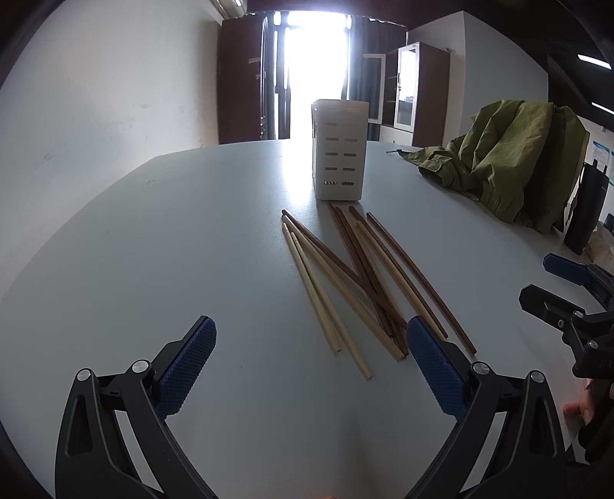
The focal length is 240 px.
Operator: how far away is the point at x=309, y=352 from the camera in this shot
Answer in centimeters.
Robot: 16.0 cm
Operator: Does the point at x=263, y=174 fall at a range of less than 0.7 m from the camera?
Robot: yes
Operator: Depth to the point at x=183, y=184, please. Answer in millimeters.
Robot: 469 mm
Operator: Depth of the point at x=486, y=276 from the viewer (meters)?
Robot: 0.229 m
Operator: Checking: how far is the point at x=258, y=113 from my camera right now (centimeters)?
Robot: 200.7 cm
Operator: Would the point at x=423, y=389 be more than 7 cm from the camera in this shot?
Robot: yes
